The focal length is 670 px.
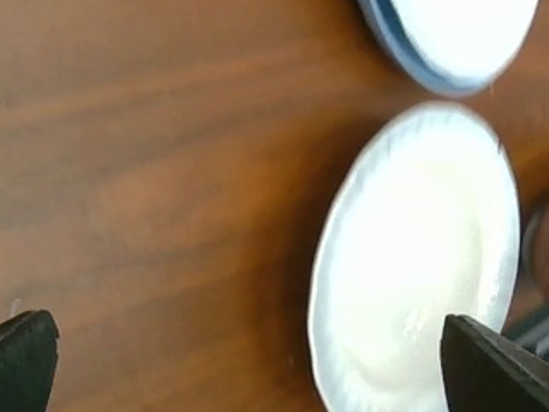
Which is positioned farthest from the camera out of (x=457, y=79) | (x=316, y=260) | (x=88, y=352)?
(x=457, y=79)

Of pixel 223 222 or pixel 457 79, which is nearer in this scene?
pixel 223 222

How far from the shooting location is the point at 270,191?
0.361 m

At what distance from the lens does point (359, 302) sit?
41.2 cm

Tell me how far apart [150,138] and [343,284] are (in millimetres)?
148

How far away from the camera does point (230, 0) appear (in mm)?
326

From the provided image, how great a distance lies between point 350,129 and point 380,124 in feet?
0.089

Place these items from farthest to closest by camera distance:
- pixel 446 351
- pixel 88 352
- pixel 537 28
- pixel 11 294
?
pixel 537 28 > pixel 88 352 > pixel 11 294 > pixel 446 351

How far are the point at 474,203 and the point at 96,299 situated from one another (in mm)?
263

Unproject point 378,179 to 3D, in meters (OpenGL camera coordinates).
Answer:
(0.058, 0.015, -0.375)

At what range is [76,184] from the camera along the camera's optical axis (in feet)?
0.934

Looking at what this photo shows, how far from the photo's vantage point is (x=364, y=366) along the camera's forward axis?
0.401 m

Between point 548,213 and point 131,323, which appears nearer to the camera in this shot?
point 131,323

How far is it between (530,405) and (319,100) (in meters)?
0.296

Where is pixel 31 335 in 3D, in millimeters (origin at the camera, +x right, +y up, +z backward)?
(-48, -26, -132)

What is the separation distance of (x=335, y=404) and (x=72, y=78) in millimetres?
214

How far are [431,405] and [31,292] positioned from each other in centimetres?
27.1

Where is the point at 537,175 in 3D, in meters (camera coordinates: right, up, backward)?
(0.226, 0.026, -0.571)

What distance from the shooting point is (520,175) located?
551 mm

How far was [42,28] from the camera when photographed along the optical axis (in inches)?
10.47

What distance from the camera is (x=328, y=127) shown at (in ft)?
1.264

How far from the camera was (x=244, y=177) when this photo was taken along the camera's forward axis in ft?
1.138

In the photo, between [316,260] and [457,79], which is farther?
[457,79]
